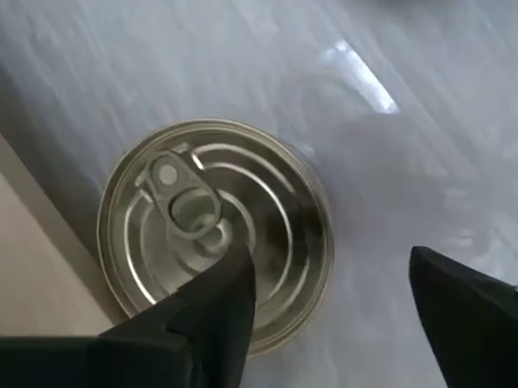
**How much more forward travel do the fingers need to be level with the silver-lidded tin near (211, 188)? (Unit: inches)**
0.6 inches

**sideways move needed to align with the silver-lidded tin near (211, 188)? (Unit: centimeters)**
left by 3.8 centimeters

